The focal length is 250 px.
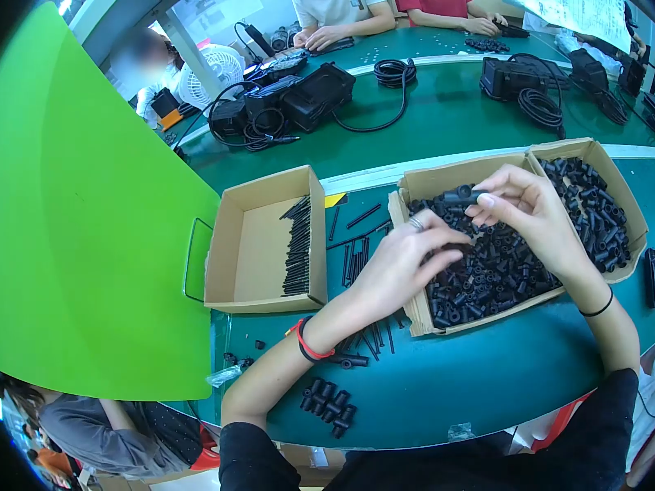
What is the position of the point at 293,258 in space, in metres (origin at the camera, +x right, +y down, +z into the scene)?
(-0.054, 0.021, 0.396)

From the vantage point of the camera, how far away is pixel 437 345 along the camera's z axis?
0.914 feet

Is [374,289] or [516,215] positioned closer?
[516,215]

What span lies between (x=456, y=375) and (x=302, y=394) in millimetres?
206

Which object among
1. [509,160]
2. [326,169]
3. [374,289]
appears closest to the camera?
[374,289]

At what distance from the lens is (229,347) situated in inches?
14.54

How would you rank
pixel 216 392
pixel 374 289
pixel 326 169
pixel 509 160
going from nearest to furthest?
pixel 374 289 → pixel 509 160 → pixel 216 392 → pixel 326 169

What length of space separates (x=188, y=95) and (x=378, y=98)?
2.104 feet

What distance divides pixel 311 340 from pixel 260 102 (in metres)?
0.506

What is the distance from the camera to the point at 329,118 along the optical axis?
55.9 centimetres

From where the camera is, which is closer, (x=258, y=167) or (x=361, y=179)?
(x=361, y=179)

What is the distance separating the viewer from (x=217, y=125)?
61.3 cm

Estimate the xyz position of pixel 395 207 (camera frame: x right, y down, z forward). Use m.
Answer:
(0.091, -0.050, 0.322)

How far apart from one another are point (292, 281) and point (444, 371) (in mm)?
256

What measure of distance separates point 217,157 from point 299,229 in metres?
0.590

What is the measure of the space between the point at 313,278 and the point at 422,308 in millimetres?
133

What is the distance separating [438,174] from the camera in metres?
0.306

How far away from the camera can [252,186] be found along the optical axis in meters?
0.463

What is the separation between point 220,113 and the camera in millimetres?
609

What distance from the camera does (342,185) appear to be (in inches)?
16.68

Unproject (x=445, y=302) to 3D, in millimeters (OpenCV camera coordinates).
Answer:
(142, 70, 276)

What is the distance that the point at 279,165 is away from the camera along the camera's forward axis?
2.097 feet
